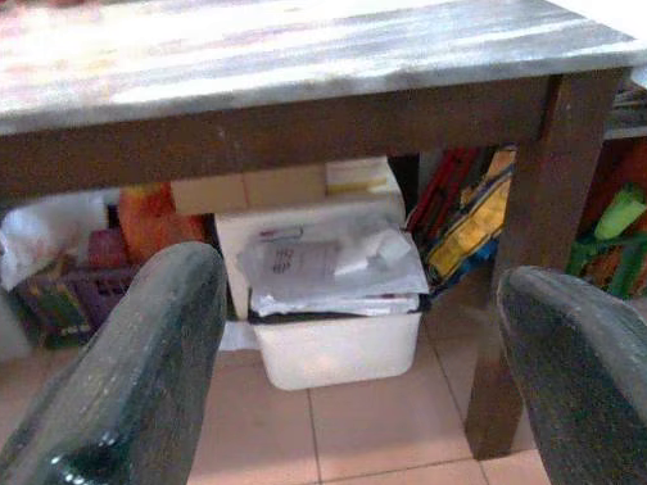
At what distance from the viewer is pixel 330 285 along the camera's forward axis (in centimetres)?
88.8

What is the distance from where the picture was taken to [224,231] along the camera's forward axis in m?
1.022

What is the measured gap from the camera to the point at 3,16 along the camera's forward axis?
68.3 centimetres

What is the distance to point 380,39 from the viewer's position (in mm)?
495

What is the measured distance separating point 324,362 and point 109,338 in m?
0.920

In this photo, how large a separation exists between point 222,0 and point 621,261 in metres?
0.856

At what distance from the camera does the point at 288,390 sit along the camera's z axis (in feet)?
3.337

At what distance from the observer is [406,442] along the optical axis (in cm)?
92.0

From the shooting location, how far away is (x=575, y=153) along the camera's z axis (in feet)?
1.719

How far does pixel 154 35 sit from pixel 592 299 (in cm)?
58.0

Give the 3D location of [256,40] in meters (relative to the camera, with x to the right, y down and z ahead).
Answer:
(-0.067, -0.201, 0.516)

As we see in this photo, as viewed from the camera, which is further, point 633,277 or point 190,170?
point 633,277

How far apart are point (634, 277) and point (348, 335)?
603 millimetres

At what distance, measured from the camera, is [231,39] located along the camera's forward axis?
526mm

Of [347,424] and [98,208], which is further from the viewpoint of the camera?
[98,208]

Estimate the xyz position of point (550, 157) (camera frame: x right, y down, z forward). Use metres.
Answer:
(0.231, -0.087, 0.526)

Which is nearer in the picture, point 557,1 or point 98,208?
point 557,1

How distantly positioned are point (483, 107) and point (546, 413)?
1.459 ft

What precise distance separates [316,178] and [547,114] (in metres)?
0.564

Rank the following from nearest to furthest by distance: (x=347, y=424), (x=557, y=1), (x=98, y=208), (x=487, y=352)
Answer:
(x=557, y=1) < (x=487, y=352) < (x=347, y=424) < (x=98, y=208)

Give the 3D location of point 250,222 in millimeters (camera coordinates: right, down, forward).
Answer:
(-140, -39, 1013)

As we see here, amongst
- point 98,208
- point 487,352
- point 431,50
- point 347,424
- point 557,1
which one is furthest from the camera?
point 98,208

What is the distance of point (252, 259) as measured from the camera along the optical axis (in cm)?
95.1
